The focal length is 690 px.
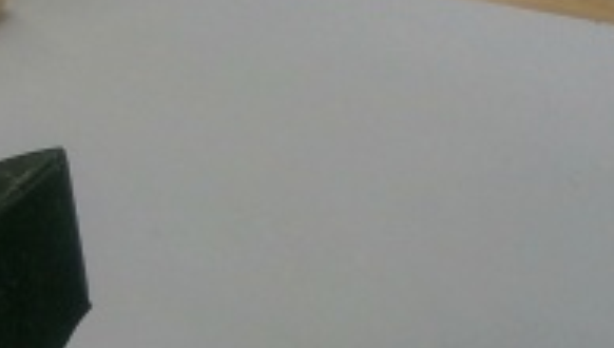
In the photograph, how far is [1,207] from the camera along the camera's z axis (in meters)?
0.076

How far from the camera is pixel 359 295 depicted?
0.231 m

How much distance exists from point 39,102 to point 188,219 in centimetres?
12.7

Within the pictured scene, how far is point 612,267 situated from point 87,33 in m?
0.314

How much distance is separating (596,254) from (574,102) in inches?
4.29

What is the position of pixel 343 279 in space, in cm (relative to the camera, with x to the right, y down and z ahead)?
(1.3, 3.7, 23.7)

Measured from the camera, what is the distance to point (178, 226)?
0.873 ft

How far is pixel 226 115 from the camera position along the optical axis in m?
0.331

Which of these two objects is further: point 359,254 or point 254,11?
point 254,11

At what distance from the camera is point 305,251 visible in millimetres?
250

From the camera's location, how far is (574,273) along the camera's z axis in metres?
0.233

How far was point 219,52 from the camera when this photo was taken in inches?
15.13

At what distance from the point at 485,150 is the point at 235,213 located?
112 mm

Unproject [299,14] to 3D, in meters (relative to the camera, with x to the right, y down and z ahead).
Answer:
(-0.004, -0.097, 0.423)

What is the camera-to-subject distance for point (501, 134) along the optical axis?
0.306 m

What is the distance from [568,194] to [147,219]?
0.544 feet

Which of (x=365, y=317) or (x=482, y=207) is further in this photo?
(x=482, y=207)

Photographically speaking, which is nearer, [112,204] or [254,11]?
[112,204]

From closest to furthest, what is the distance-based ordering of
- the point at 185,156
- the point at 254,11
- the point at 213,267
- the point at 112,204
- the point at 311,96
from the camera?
the point at 213,267, the point at 112,204, the point at 185,156, the point at 311,96, the point at 254,11

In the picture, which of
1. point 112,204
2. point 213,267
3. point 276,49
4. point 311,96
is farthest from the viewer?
point 276,49

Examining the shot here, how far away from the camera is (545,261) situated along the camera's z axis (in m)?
0.239

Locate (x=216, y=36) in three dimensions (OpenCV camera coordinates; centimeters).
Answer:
(-5.1, -7.9, 40.2)

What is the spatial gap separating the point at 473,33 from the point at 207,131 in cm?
17.0
